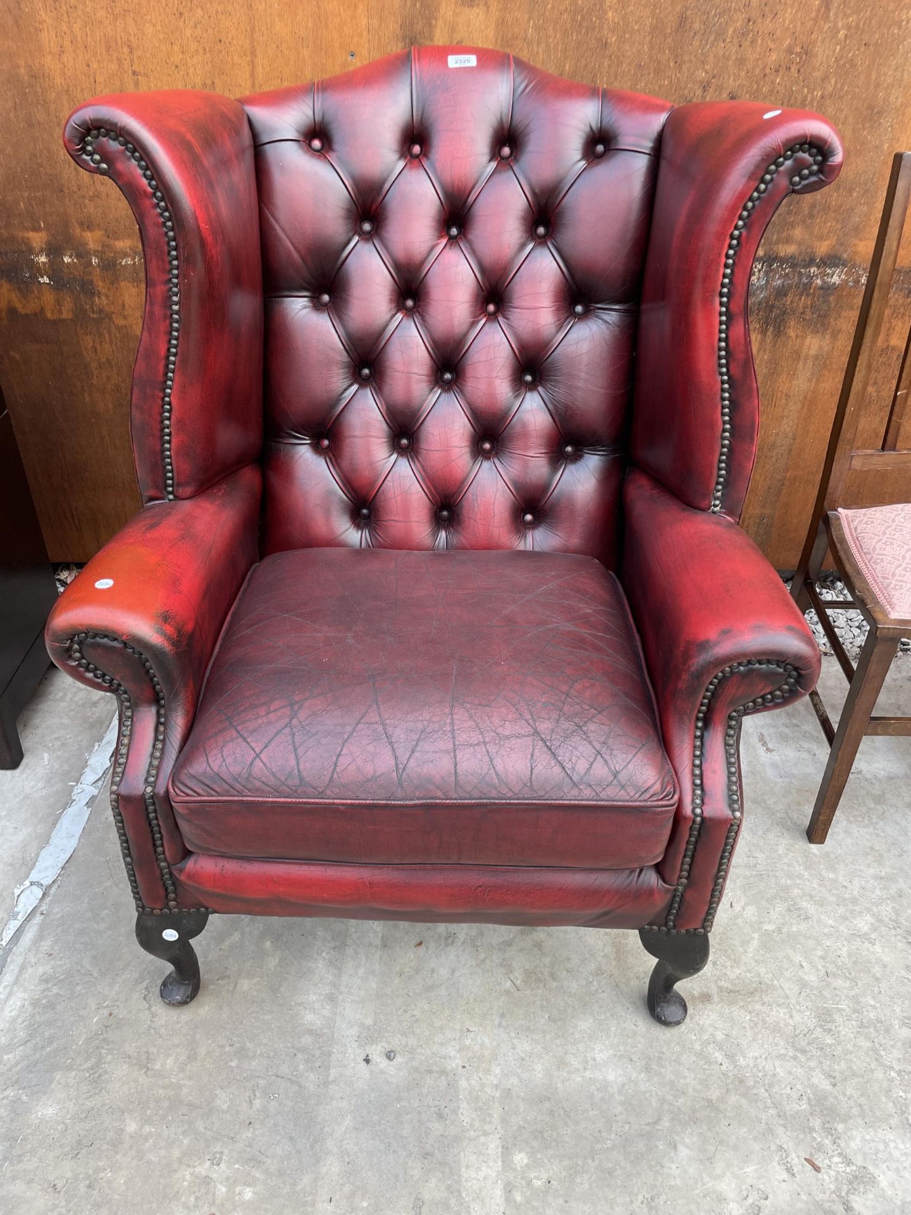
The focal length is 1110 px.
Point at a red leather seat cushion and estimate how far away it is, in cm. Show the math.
Pixel: (429, 716)
Edges: (199, 712), (655, 723)
Size in pixels = √((655 − 199)² + (723 − 712)²) = 456 px
True size ≈ 48.0 cm
Depth = focal length × true size ÷ size in pixels = 1110 × 48.0 ÷ 456 = 116.8 cm
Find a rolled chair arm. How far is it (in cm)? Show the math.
Pixel: (706, 671)
Edges: (698, 510), (710, 926)
Size in pixels = √((710 − 698)² + (926 − 510)²) = 416 px
True size ≈ 44.1 cm
Depth = focal length × true size ÷ size in pixels = 1110 × 44.1 ÷ 416 = 117.7 cm
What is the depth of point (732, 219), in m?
1.221
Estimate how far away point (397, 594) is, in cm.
136.5
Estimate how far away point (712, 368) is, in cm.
127.8
